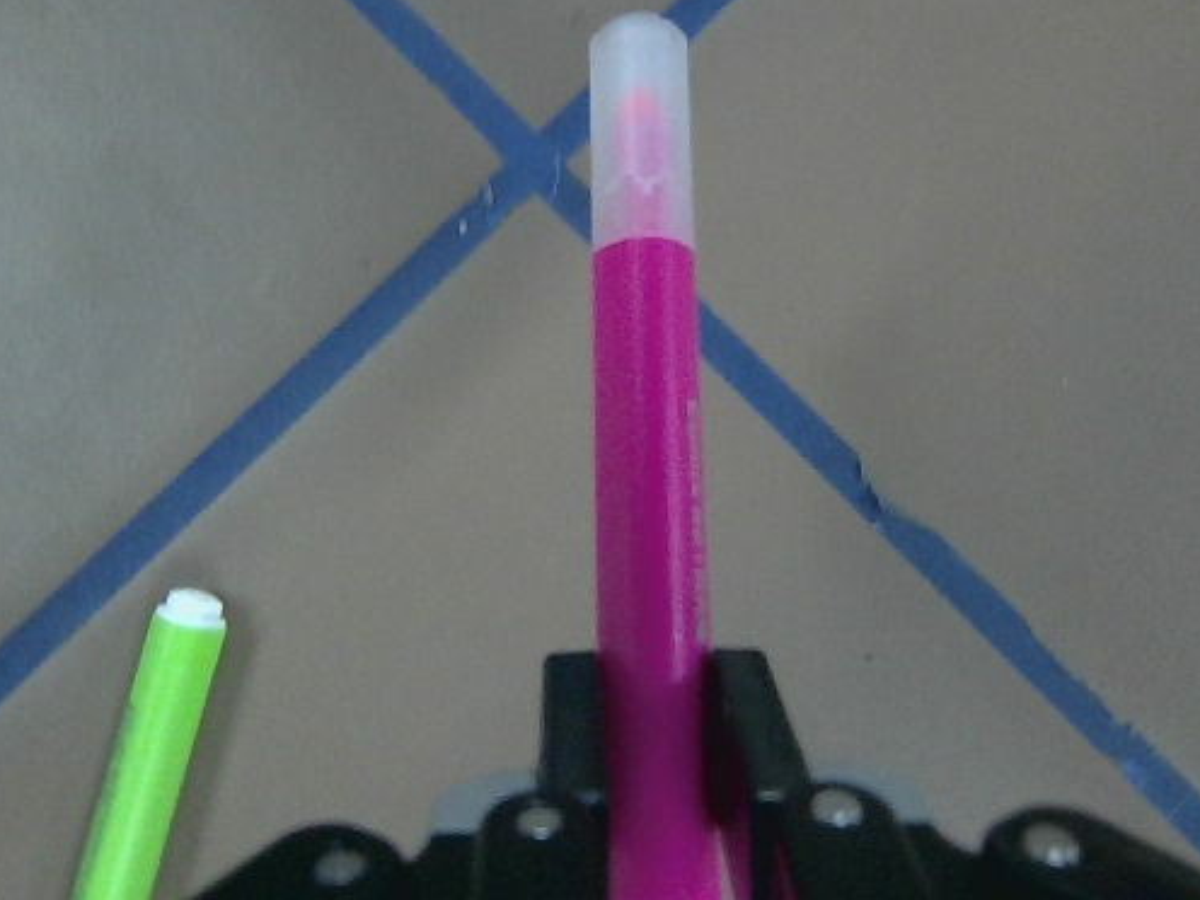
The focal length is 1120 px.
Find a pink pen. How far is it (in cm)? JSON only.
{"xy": [654, 644], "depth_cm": 14.4}
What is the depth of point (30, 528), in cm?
25.2
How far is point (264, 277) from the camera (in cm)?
26.2
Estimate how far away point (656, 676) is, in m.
0.143
